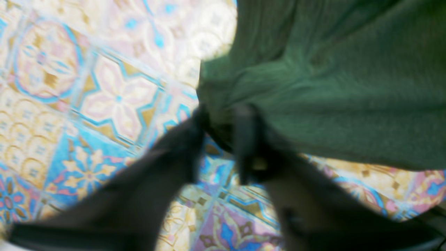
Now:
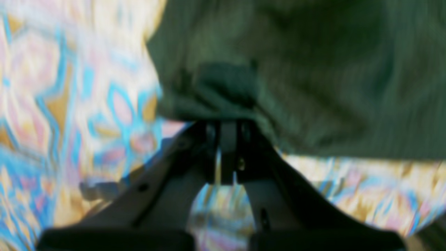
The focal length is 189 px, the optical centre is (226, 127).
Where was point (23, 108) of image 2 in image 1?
[127, 115]
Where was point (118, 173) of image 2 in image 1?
hidden
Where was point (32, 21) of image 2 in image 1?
[146, 71]
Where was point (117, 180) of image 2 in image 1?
hidden
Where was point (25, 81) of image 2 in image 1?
[133, 100]
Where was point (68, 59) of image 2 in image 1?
[159, 91]
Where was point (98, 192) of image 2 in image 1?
hidden
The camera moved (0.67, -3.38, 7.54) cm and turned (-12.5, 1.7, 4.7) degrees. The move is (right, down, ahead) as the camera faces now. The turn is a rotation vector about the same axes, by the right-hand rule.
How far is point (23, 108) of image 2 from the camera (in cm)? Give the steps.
Same point in image 1: (127, 115)
Lens distortion: small
Corrected for the turn = (127, 115) rotated by (12.5, -1.7, -4.7) degrees = (114, 81)
Parallax in x = 114 - 23 = 91 px
Pixels from centre = 114 - 226 = -112 px
Depth = (focal length * move right - pixels from centre * move ahead) / parallax = (189 * 0.67 - (-112) * 7.54) / 91 = (126.63 - (-844.48)) / 91 = 971.11 / 91 = 10.7 cm
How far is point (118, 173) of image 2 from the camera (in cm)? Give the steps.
Same point in image 1: hidden, so can't triangulate
Estimated depth ~ 11.8 cm
